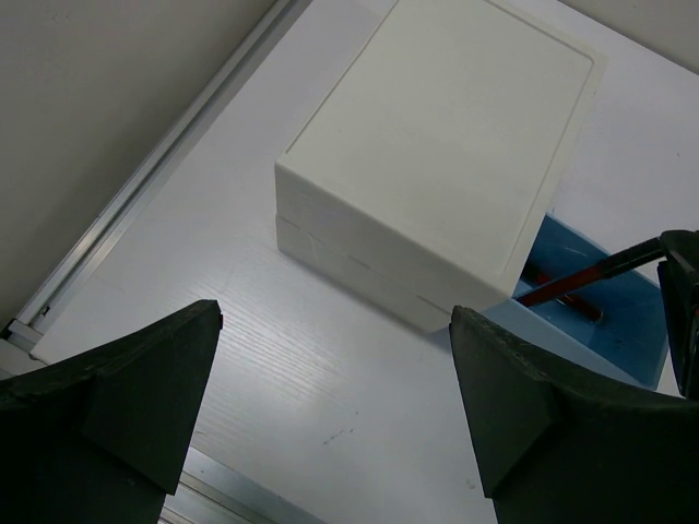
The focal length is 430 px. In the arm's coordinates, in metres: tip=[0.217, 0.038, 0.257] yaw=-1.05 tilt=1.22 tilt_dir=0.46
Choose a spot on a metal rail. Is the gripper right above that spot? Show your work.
Metal rail: pixel (163, 175)
Where the gripper would land: (298, 375)
Error right in the picture ~ -0.144 m
Error up in the picture ~ 0.192 m
Picture right, in the arm's axes = (cos(yaw), sin(yaw)) = (cos(-1.05), sin(-1.05)) = (0.498, -0.867)
Picture up, in the arm's axes = (-sin(yaw), cos(yaw)) = (0.867, 0.498)
Move = error right * picture right + error up * picture up = -0.144 * (0.498, -0.867) + 0.192 * (0.867, 0.498) = (0.095, 0.220) m
Target = tip + move = (0.217, 0.038) + (0.095, 0.220) = (0.312, 0.258) m
Length of the move = sqrt(0.095**2 + 0.220**2) = 0.240 m
Lined up (within 0.02 m)? 0.240 >= 0.02, so no
